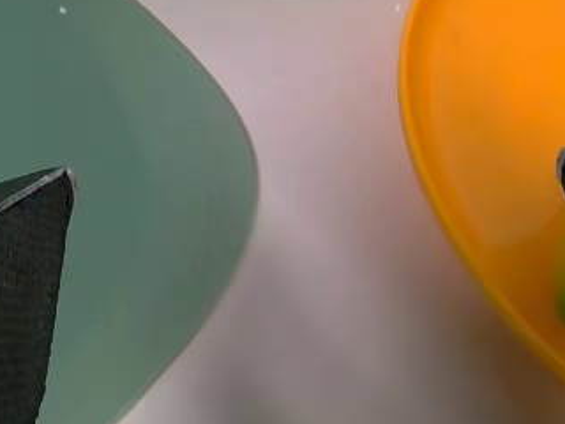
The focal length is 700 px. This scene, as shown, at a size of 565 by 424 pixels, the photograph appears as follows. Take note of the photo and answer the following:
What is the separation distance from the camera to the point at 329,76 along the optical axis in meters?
0.208

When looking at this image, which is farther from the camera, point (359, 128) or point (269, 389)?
point (359, 128)

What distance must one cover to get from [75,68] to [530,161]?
132mm

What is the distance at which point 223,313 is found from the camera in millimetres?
168

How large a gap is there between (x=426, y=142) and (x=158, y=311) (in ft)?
0.264

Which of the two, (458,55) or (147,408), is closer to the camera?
(147,408)

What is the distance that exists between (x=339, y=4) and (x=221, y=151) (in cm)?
7.1

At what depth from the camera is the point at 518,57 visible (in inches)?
8.23

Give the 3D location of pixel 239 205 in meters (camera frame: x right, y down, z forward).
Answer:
(-0.011, -0.002, 0.182)

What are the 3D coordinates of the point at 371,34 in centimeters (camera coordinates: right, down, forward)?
(2.8, -5.6, 21.8)

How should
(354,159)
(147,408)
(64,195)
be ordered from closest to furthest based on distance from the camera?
1. (64,195)
2. (147,408)
3. (354,159)

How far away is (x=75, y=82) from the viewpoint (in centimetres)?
19.9

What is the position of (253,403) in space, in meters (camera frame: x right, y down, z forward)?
(-0.007, 0.042, 0.158)

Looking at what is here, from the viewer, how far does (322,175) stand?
19.0cm

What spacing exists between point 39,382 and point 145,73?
0.134 m

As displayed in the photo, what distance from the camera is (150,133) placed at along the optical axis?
19.2 cm

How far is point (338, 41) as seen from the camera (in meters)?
0.216

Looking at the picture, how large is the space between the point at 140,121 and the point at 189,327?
0.205 ft

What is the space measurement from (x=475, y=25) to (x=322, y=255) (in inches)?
3.61

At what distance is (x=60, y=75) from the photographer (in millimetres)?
200

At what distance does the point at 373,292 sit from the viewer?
17.4cm

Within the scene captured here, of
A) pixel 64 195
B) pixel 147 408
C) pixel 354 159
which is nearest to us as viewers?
pixel 64 195
